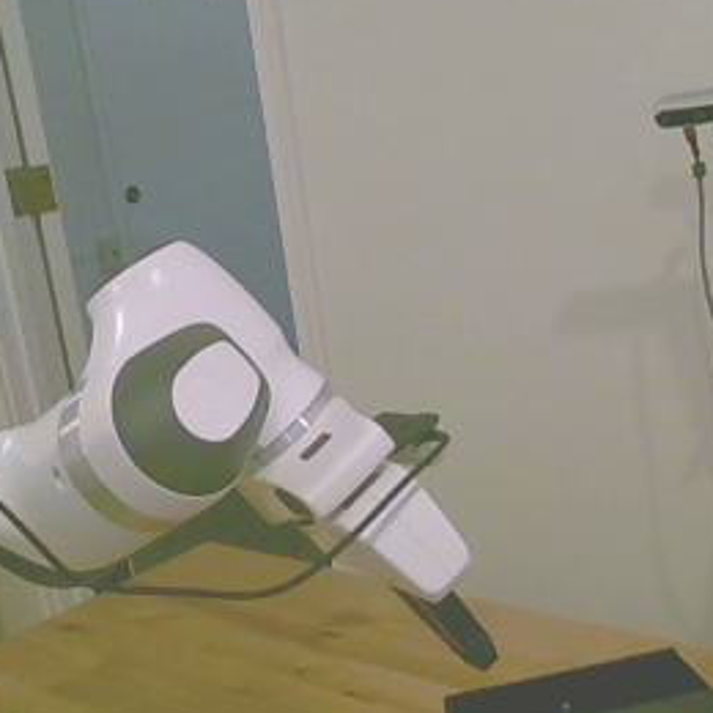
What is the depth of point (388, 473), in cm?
61.7
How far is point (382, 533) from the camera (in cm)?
60.4
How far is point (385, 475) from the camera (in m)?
0.617
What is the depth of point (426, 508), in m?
0.611
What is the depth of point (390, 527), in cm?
60.5
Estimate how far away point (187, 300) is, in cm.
61.5
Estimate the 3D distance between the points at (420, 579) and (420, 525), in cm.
3.1
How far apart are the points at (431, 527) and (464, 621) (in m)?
0.122
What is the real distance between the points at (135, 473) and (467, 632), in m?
0.269
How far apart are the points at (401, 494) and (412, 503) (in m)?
0.008
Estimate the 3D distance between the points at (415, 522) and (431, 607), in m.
0.107
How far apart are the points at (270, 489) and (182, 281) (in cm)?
13.1
